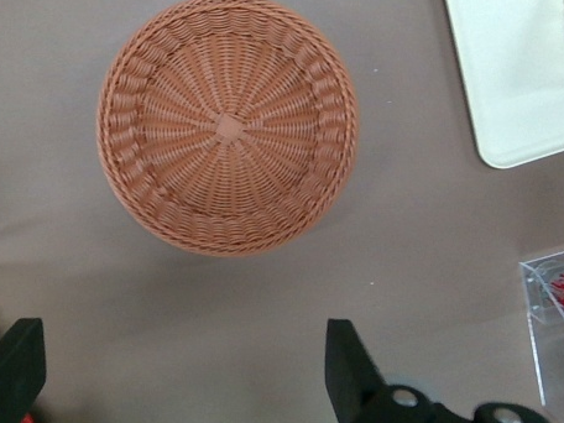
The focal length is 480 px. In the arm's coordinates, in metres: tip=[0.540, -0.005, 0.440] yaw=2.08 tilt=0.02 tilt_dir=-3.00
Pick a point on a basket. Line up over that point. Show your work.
Basket: pixel (228, 111)
Going straight down, the gripper lands at: (210, 165)
Gap right in the picture ≈ 0.022 m
Gap up in the picture ≈ 0.064 m
Picture right, in the arm's axes = (cos(yaw), sin(yaw)) = (cos(2.08), sin(2.08)) = (-0.487, 0.873)
Picture up, in the arm's axes = (-sin(yaw), cos(yaw)) = (-0.873, -0.487)
Move = gap right × picture right + gap up × picture up = 0.022 × (-0.487, 0.873) + 0.064 × (-0.873, -0.487) = (-0.067, -0.012) m
Goal = tip + move = (0.540, -0.005) + (-0.067, -0.012) = (0.473, -0.017) m
Distance to move = √((-0.067)² + (-0.012)²) = 0.068 m
Lined up before moving (within 0.02 m)? 0.068 ≥ 0.02, so no
